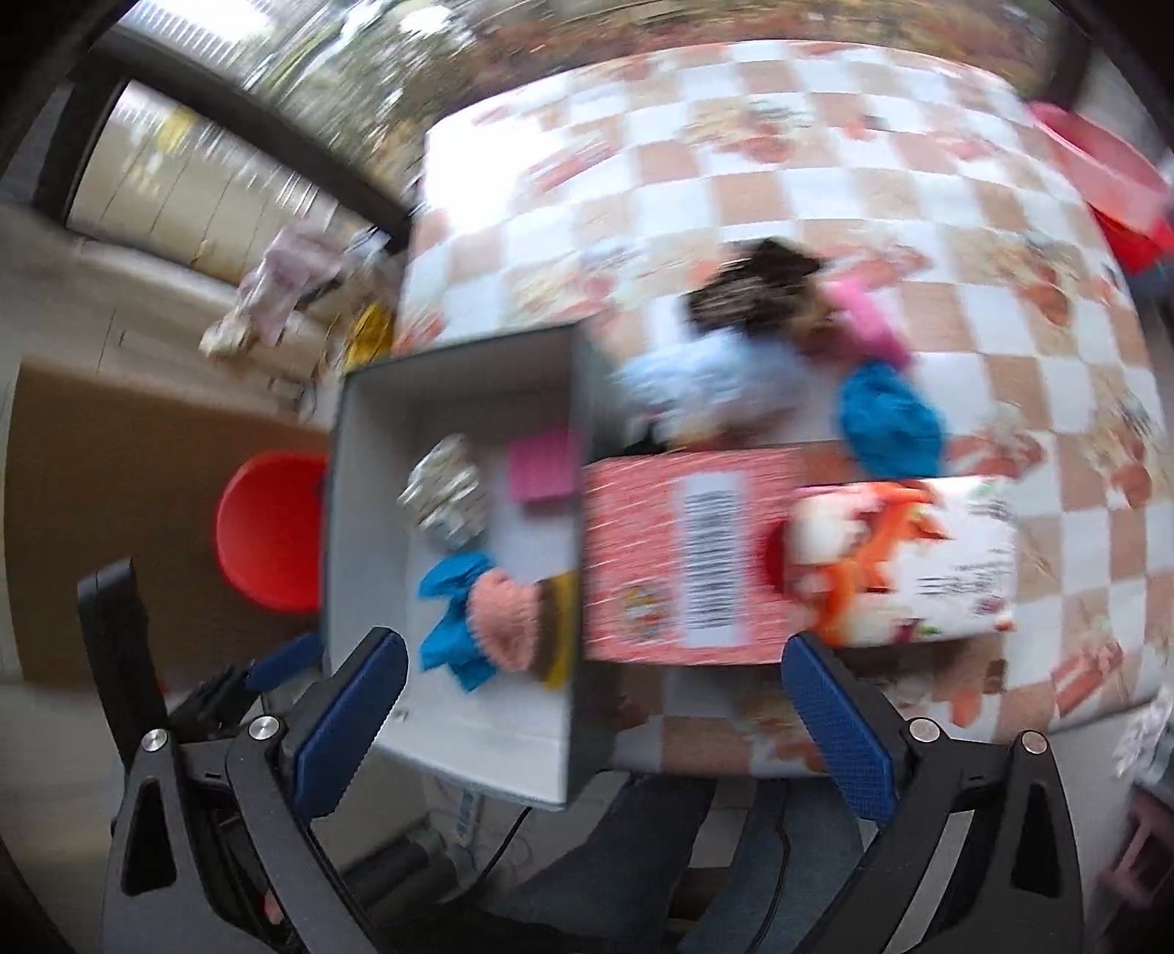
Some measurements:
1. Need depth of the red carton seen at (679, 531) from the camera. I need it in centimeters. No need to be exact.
16 cm.
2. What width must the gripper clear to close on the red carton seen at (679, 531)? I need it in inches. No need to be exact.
3 in.
